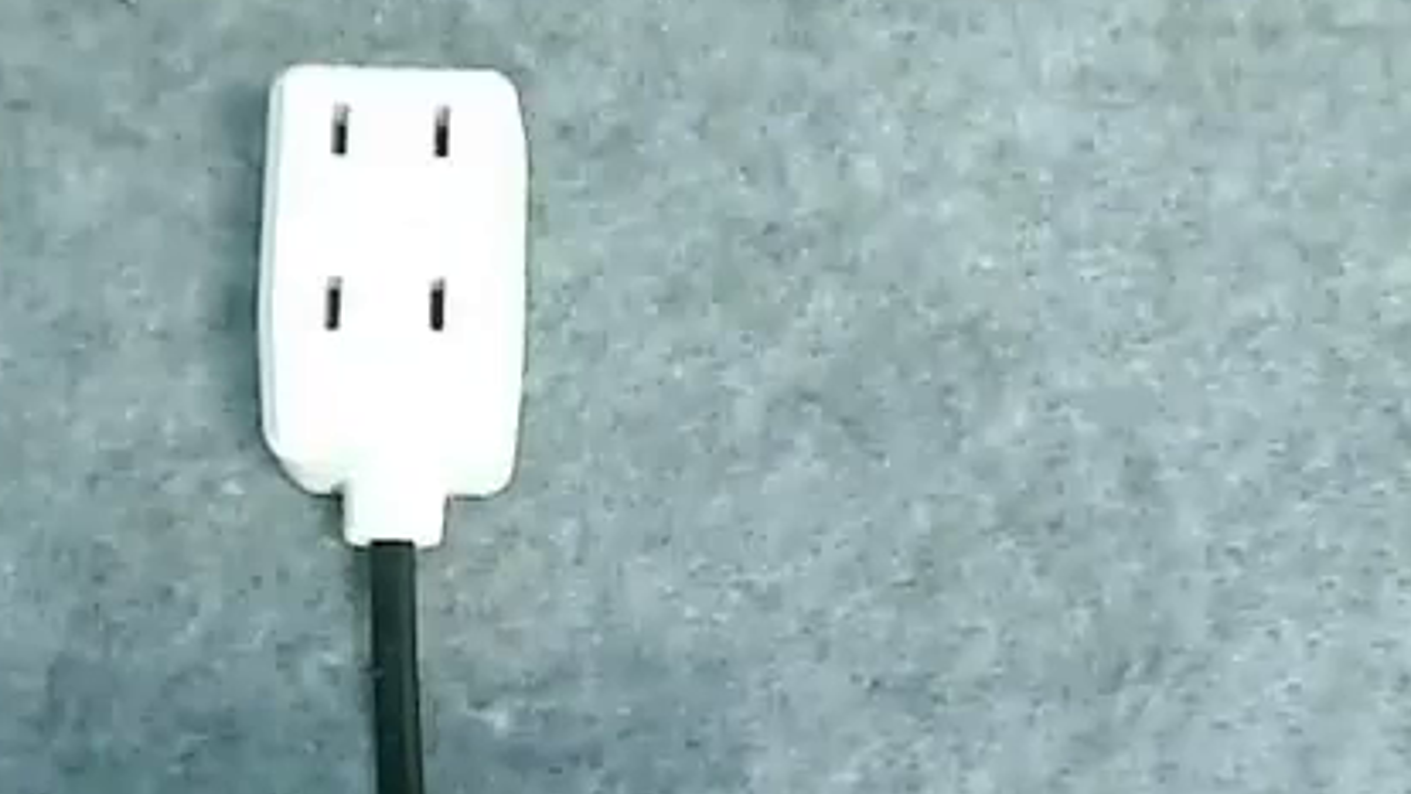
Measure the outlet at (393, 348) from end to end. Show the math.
True span ≈ 5.5 cm
Opposite edges: (393, 69), (393, 540)
Apparent span = 540 - 69 = 471 px
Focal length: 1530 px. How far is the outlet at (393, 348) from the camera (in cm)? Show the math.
Distance = focal length × true span / apparent span = 1530 × 5.5 / 471 = 17.9 cm
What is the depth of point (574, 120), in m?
0.203
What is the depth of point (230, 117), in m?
0.200
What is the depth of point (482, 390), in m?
0.177
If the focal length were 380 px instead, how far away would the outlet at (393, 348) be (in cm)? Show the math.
Distance = focal length × true span / apparent span = 380 × 5.5 / 471 = 4.4 cm
